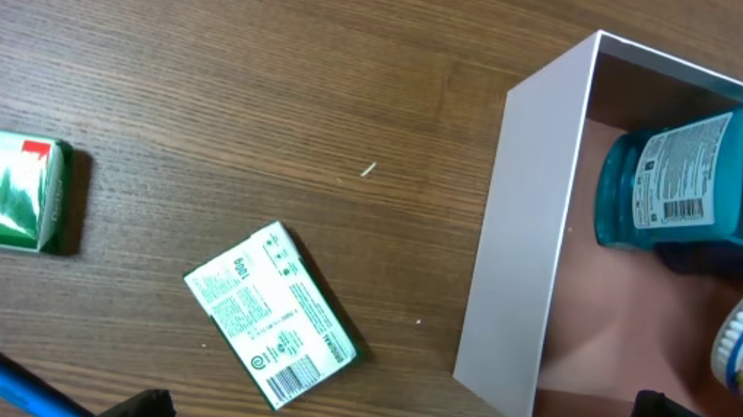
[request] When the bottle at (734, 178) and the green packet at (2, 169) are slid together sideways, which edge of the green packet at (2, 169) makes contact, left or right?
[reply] right
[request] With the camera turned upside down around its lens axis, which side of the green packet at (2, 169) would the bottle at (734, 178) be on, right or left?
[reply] left
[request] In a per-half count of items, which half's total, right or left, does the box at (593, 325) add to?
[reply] right
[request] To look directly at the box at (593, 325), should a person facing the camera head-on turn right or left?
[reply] left
